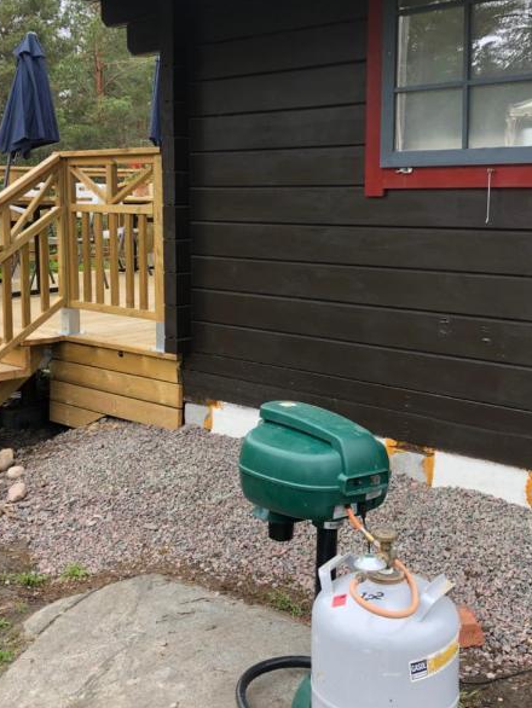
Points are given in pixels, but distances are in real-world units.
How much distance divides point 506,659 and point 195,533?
4.86ft

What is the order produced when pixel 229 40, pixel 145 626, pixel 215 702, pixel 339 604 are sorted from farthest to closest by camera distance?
pixel 229 40
pixel 145 626
pixel 215 702
pixel 339 604

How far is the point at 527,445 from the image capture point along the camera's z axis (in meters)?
3.63

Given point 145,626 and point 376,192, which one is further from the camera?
point 376,192

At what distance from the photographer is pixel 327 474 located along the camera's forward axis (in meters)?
1.92

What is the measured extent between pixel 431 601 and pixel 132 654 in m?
1.30

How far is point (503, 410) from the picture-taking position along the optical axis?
3688mm

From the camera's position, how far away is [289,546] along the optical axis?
3548 mm

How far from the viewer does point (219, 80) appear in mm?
4517

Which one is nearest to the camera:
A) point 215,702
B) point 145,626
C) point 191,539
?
point 215,702

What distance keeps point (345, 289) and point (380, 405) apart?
0.58m

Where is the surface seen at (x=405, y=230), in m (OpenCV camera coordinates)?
(0.63, -0.56, 3.88)

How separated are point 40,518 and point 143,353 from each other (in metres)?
1.25

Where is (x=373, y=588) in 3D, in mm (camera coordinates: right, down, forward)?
(223, 490, 1819)

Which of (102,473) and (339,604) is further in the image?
(102,473)

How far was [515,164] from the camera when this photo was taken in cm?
347

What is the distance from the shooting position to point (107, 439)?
4974 mm

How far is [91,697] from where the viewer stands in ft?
8.32

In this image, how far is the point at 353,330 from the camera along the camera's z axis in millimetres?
4153

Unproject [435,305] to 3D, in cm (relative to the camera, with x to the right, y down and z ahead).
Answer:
(75, -22, 383)

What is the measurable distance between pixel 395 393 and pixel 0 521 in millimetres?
1990

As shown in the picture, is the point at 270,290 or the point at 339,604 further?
the point at 270,290

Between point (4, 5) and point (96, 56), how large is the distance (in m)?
2.99
